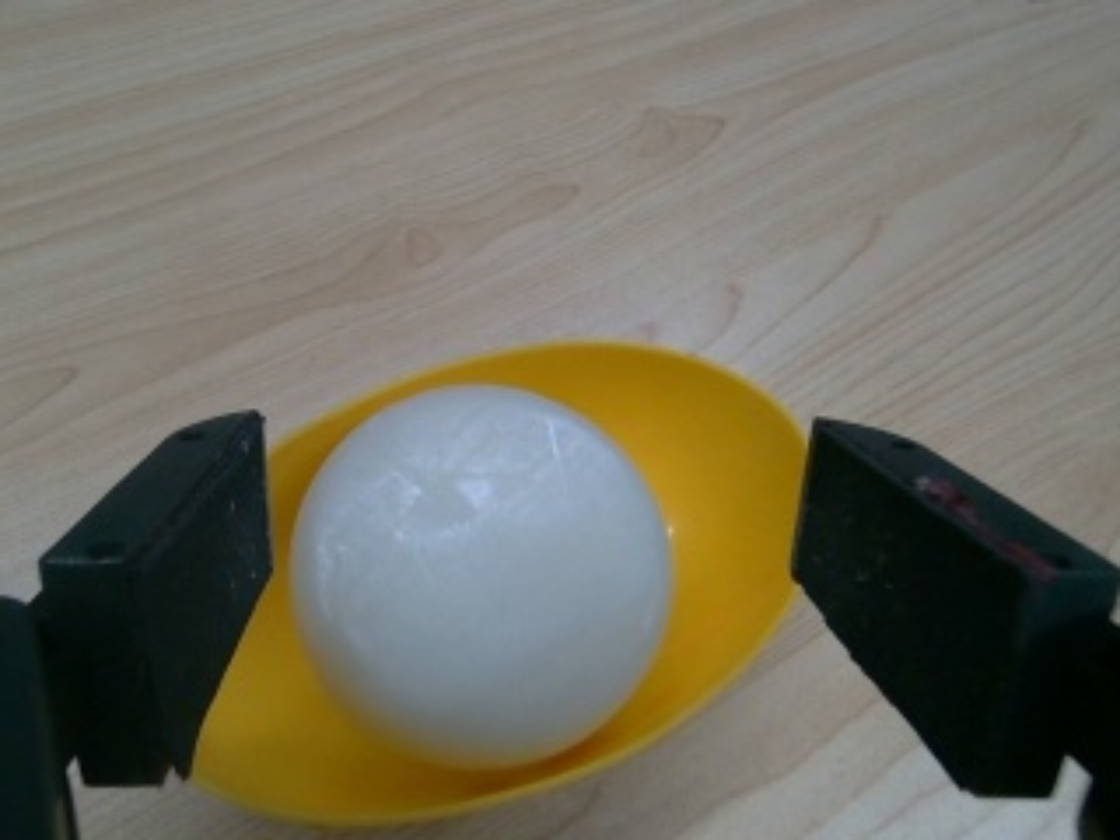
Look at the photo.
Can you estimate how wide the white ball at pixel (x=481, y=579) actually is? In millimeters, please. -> 61 millimeters.
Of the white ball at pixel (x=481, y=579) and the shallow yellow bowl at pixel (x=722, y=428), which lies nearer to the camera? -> The white ball.
